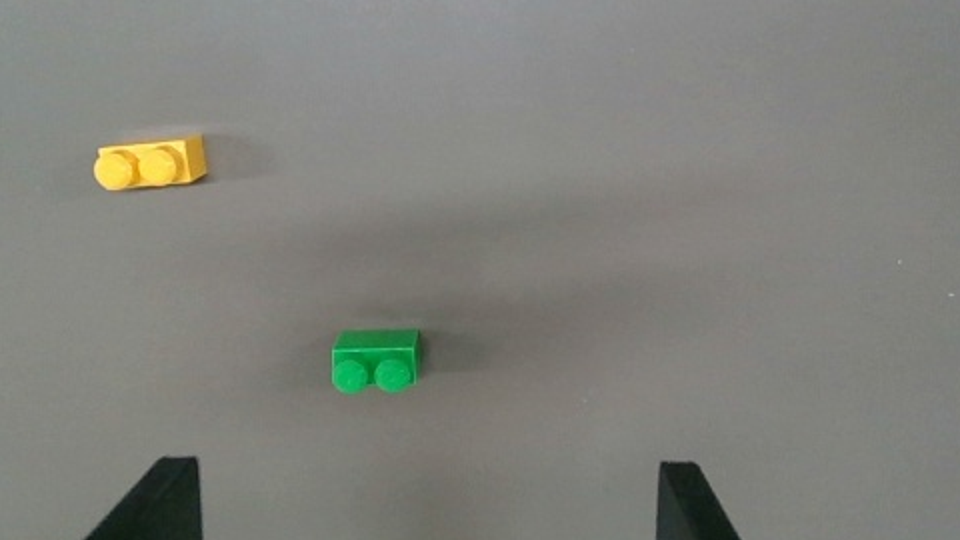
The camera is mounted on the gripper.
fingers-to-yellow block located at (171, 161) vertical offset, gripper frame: Up by 4.6 centimetres
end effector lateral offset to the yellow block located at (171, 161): Left by 20.7 centimetres
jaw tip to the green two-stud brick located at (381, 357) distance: 42.2 centimetres
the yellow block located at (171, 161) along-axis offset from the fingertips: 37.9 centimetres
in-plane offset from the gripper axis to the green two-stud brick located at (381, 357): Left by 6.6 centimetres / down by 10.1 centimetres
